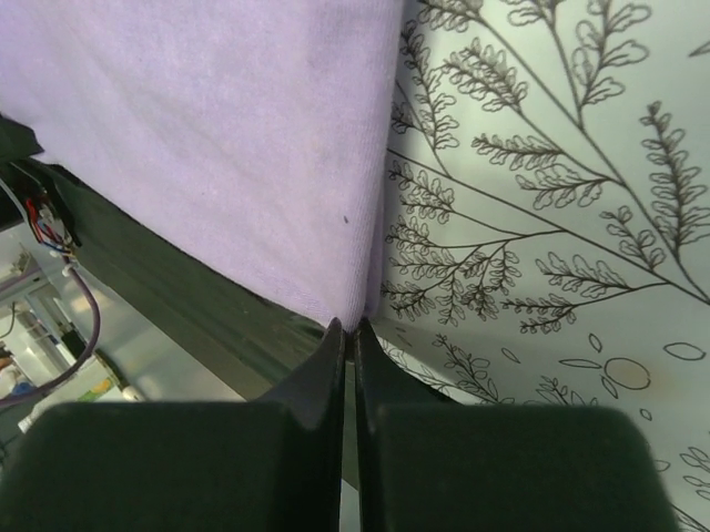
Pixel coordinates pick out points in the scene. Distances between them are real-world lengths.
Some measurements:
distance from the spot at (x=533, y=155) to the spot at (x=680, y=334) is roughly 0.045 metres
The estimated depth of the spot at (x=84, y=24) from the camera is 0.151 metres.
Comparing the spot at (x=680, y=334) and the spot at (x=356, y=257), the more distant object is the spot at (x=356, y=257).
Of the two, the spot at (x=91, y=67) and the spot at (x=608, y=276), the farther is the spot at (x=91, y=67).
